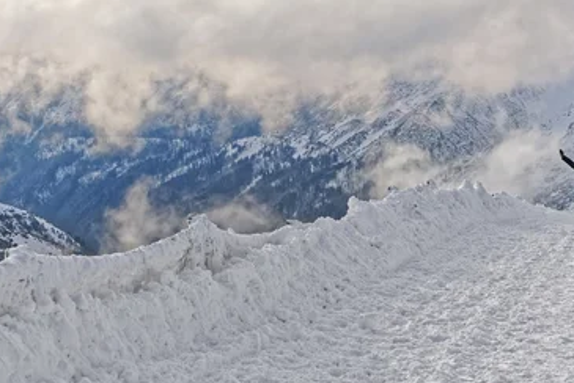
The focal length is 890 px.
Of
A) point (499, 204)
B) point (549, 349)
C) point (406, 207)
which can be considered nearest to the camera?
point (549, 349)

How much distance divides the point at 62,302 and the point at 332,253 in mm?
7861

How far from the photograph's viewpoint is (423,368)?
449 inches

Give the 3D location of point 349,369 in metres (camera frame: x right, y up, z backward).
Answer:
(0.81, -2.28, -11.38)

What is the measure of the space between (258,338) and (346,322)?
2.09 meters

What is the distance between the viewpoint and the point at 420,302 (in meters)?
15.6

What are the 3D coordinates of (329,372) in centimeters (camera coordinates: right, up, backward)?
(54, -229, -1124)

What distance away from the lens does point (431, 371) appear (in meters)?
11.2

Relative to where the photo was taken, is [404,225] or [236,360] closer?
[236,360]

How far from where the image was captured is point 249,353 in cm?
1186

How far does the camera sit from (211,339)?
12212 millimetres

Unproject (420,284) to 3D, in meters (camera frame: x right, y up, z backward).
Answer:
(2.61, -1.83, -17.24)

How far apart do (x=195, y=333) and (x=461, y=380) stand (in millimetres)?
3677

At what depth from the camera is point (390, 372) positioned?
11220 mm

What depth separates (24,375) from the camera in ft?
31.5

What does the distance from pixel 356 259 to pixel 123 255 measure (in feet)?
22.4

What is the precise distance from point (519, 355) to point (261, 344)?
349 cm

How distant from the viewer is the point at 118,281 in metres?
12.3

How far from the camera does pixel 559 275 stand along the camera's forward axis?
18141 mm

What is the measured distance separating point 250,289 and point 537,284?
6154 millimetres

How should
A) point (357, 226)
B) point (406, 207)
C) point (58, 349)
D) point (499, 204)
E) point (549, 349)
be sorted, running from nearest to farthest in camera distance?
point (58, 349)
point (549, 349)
point (357, 226)
point (406, 207)
point (499, 204)

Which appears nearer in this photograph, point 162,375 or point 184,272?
point 162,375
